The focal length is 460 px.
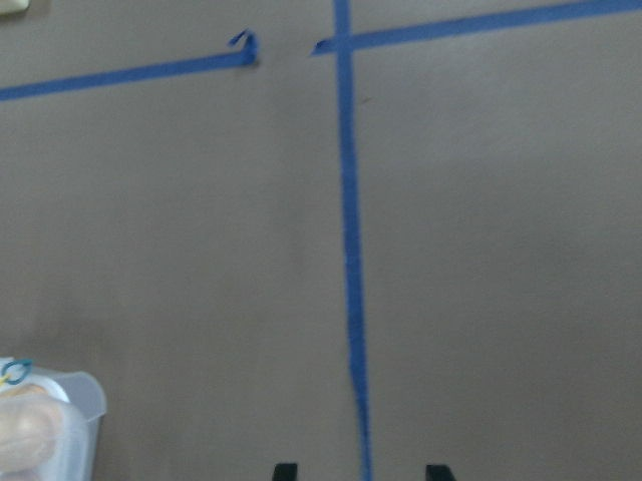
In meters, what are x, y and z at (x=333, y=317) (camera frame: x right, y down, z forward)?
(0.006, 0.045, 0.264)

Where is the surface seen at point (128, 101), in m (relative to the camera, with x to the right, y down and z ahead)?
(-0.129, -0.092, 0.309)

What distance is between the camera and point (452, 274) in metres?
0.252

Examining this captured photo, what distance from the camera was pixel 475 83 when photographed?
0.854 ft

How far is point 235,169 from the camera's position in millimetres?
287

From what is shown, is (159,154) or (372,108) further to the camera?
(159,154)

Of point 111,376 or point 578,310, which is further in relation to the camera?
point 111,376

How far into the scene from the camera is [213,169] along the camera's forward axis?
290 millimetres

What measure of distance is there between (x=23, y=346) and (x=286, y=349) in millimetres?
181

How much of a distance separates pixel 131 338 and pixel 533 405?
0.766ft

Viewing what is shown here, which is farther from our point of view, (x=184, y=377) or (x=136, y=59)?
(x=136, y=59)

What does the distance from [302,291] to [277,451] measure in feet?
0.299

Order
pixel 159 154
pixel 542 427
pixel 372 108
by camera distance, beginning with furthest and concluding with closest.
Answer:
pixel 159 154 → pixel 372 108 → pixel 542 427

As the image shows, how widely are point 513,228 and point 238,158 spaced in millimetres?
165

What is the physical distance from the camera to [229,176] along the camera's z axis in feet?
0.941

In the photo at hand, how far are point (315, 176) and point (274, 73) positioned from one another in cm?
7.2

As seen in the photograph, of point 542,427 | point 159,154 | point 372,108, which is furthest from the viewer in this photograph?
point 159,154

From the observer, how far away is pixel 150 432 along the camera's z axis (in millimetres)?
279

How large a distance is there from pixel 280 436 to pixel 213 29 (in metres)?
0.255

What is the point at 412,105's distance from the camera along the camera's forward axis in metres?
0.267

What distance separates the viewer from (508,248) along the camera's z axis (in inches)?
9.72

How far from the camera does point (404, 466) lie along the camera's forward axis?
246mm

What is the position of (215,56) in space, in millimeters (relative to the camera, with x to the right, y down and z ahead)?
(-69, -118, 298)
